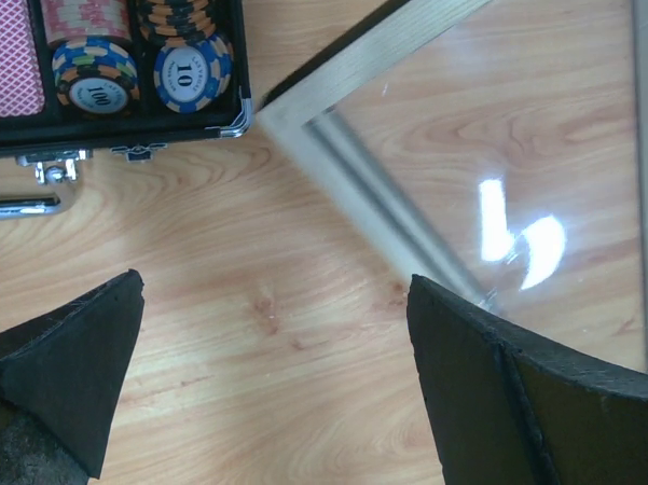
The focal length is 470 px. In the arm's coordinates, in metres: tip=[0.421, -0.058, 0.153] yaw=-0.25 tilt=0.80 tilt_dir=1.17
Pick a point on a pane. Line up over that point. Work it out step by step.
Pane: at (495, 123)
Spot straight below the gripper: (235, 235)
Error right in the picture ≈ 0.173 m
Error up in the picture ≈ 0.075 m
Picture right, in the arm's axes = (cos(yaw), sin(yaw)) = (cos(-0.25), sin(-0.25)) = (0.969, -0.247)
Picture up, in the arm's axes = (-sin(yaw), cos(yaw)) = (0.247, 0.969)
Move = error right × picture right + error up × picture up = 0.173 × (0.969, -0.247) + 0.075 × (0.247, 0.969) = (0.186, 0.030) m
Goal = tip + move = (0.421, -0.058) + (0.186, 0.030) = (0.607, -0.028) m
Length of the move = √(0.186² + 0.030²) = 0.188 m
Lined up already (within 0.02 m)? 0.188 ≥ 0.02, so no
